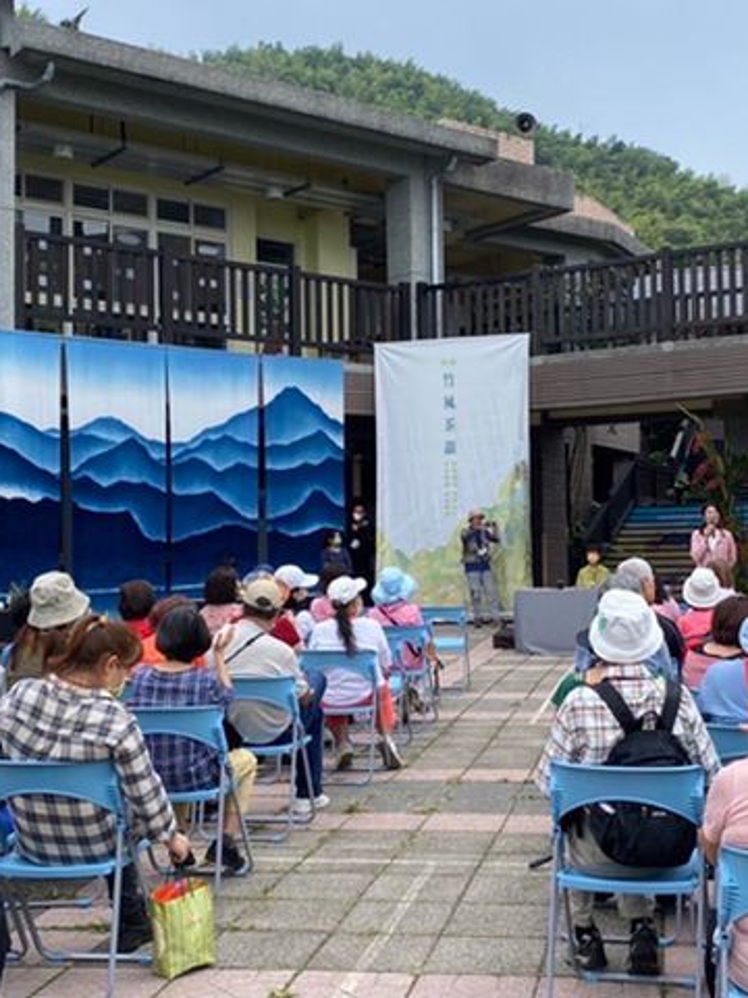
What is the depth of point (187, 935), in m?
3.984
